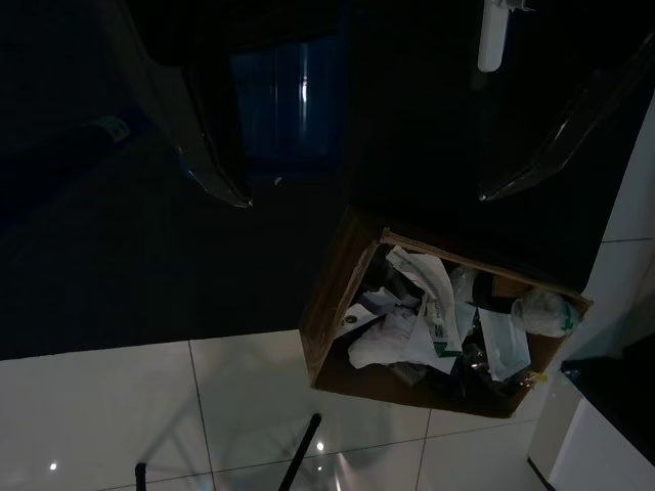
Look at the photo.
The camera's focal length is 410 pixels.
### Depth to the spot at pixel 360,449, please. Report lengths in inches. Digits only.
38.3

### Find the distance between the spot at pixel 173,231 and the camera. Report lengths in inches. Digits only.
25.6

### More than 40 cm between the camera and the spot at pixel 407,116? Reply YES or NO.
YES

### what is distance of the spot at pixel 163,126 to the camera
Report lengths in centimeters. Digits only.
7.6

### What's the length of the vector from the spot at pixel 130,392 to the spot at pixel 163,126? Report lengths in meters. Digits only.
0.850

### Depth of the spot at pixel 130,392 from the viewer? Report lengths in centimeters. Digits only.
79.0

